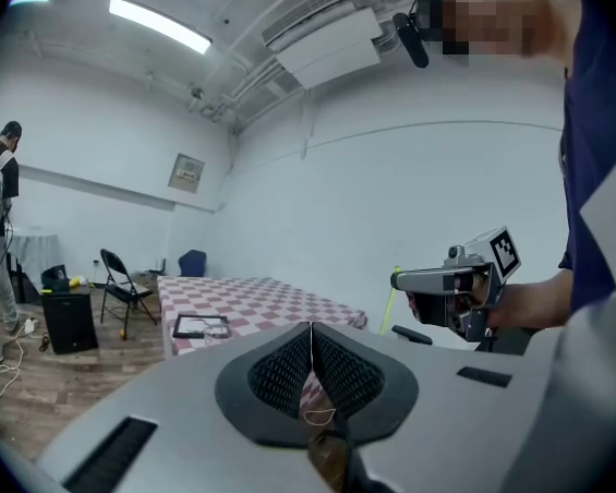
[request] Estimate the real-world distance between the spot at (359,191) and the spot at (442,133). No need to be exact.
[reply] 751 mm
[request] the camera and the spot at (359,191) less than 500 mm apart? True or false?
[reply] false
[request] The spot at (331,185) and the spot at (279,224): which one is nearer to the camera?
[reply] the spot at (331,185)
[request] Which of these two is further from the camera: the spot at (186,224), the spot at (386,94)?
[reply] the spot at (186,224)
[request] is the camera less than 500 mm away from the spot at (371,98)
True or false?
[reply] false
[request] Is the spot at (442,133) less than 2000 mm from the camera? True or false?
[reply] true
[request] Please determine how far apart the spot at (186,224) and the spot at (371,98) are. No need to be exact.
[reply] 3013 mm
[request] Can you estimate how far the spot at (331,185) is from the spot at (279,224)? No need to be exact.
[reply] 650 mm
